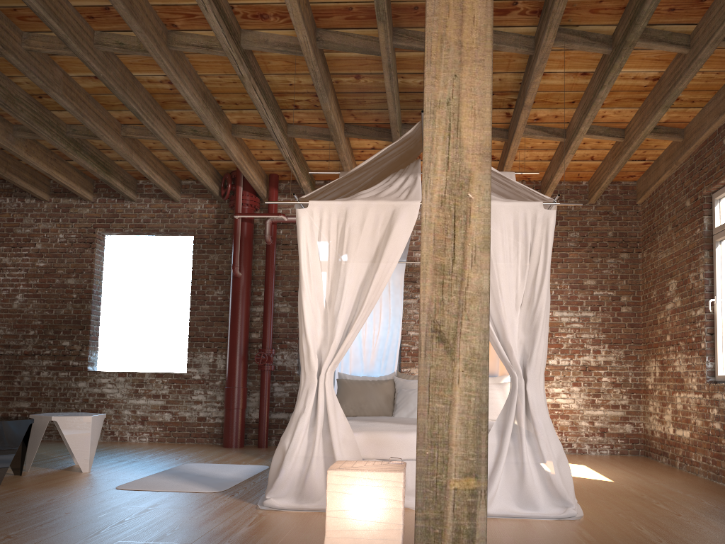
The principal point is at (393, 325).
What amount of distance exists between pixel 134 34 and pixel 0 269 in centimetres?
472

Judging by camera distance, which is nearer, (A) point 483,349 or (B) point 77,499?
(A) point 483,349

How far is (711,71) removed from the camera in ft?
17.3

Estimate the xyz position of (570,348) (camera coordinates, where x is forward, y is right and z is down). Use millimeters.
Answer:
(7651, 2166, 279)

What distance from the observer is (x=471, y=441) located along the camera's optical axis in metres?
2.50

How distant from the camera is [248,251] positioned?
771 centimetres

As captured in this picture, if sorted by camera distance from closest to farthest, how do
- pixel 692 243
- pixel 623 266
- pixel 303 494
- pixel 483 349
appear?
pixel 483 349 → pixel 303 494 → pixel 692 243 → pixel 623 266

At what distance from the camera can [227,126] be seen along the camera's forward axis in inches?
249

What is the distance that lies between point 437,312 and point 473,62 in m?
1.07

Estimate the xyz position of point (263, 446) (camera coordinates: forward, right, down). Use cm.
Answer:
(751, -156, 145)

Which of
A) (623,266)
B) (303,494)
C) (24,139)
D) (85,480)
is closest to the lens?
(303,494)

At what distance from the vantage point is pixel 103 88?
580 cm

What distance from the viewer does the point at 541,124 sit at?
630 centimetres

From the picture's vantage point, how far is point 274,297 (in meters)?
7.91

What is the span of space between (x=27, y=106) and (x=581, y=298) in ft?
20.7

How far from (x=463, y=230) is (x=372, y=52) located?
2951 mm

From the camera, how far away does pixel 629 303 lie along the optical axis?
7.65m

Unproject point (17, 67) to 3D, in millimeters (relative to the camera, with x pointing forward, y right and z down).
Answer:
(4967, -3001, -2054)

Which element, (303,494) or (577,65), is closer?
(303,494)

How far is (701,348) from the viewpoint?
5950 millimetres

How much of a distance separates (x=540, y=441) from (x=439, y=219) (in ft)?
6.81

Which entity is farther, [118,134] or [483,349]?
[118,134]

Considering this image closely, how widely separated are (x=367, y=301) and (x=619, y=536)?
2126 mm
